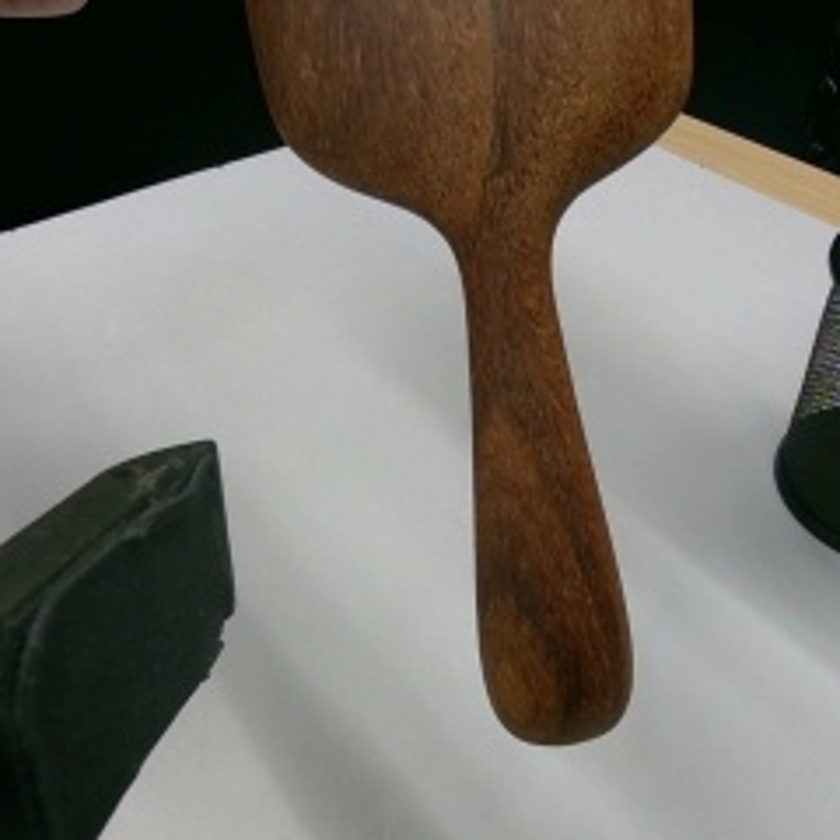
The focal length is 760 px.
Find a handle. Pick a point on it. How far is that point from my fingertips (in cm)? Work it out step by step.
Where the fingertips would meet: at (587, 463), depth ≈ 11.2 cm
Handle: at (551, 607), depth ≈ 14.5 cm
Ahead = object depth − fingertip depth = 14.5 − 11.2 = 3.3 cm
Right of the fingertips ≈ -0.4 cm
Down from the fingertips ≈ 2.9 cm
Distance = √(ahead² + right² + down²) = √(3.3² + (-0.4)² + 2.9²) = 4.4 cm
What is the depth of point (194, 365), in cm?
35.2
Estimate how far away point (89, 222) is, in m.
0.44
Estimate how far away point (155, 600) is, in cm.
7.0
